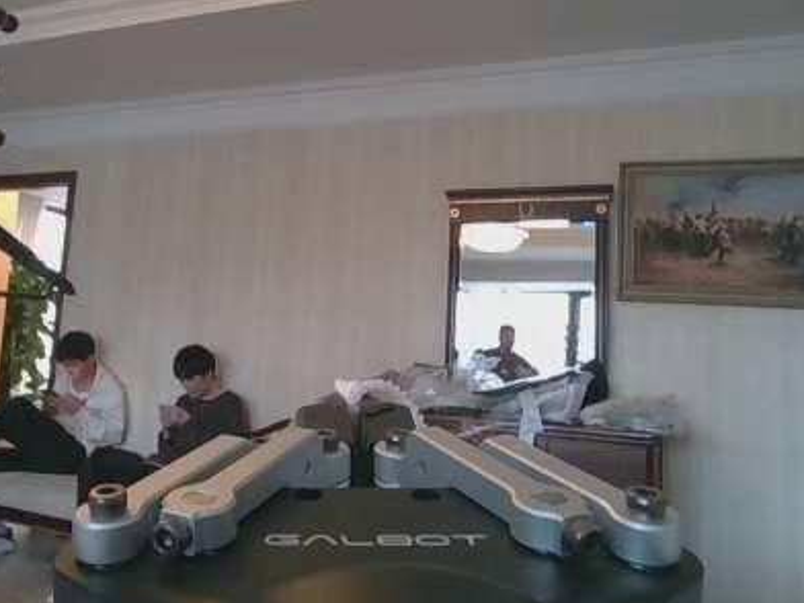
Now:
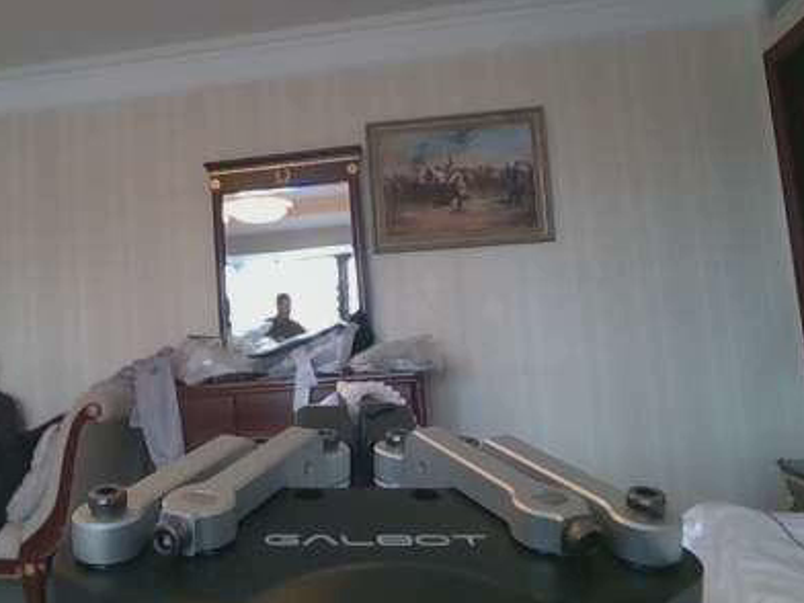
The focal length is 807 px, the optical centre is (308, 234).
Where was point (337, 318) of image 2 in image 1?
[567, 362]
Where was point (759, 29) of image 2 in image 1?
out of view
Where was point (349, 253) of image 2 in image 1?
[587, 293]
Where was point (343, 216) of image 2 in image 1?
[586, 254]
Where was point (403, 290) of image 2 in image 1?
[646, 343]
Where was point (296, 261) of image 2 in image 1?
[526, 293]
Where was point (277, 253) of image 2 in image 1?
[510, 283]
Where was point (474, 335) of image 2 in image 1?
[725, 403]
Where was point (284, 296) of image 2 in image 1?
[508, 327]
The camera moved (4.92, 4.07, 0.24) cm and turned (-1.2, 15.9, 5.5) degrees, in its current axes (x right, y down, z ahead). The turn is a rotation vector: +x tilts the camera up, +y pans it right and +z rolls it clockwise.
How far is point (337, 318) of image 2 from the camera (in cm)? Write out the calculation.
Same point in image 1: (567, 362)
Lens distortion: small
Without the rotation = (567, 362) rotated by (1.2, -15.9, -5.5) degrees = (344, 325)
Disparity in x = 344 - 337 = 7 px, too small to triangulate
Depth by eye ≈ 368.2 cm
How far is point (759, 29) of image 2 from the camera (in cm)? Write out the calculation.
Same point in image 1: out of view, so can't triangulate
Depth by eye ≈ 348.5 cm
